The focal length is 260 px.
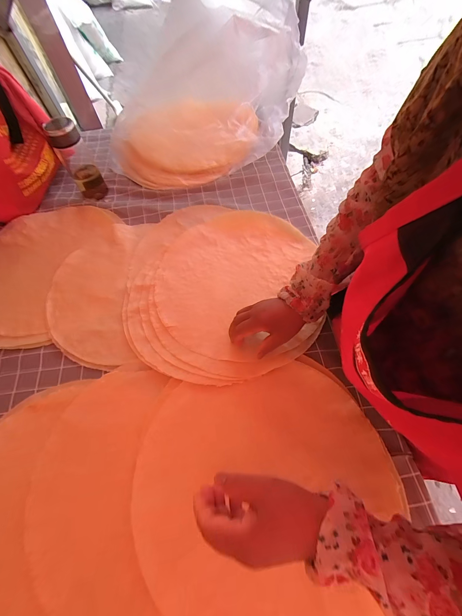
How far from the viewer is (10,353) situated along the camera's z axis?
1.655 feet

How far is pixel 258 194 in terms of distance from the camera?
68.3 centimetres

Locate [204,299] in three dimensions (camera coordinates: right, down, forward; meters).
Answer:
(-0.054, -0.017, 0.541)

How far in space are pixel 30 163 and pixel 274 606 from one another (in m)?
1.017

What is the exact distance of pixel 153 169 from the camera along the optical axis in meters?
0.720

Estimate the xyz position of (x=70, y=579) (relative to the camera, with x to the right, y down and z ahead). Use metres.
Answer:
(-0.204, 0.346, 0.335)

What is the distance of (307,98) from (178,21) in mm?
1855

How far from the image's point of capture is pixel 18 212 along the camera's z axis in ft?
2.221

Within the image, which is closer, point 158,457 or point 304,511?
point 304,511

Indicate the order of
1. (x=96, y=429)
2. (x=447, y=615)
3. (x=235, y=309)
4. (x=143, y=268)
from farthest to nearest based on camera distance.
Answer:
(x=143, y=268)
(x=235, y=309)
(x=96, y=429)
(x=447, y=615)

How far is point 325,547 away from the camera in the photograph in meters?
0.217

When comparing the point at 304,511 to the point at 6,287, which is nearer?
the point at 304,511

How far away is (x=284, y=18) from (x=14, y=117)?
0.691 meters

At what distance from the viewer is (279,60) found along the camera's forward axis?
2.218ft

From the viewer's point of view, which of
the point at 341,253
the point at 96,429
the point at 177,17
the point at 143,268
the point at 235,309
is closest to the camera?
the point at 341,253

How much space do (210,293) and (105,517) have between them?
0.392 m

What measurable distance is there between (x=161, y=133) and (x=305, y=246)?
0.481m

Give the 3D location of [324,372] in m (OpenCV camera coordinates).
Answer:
(0.159, 0.110, 0.446)

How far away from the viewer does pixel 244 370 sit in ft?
1.510

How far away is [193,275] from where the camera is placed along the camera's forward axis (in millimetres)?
571

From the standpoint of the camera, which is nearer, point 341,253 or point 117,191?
point 341,253

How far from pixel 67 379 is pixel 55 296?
19.5 cm

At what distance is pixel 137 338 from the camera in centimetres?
50.5
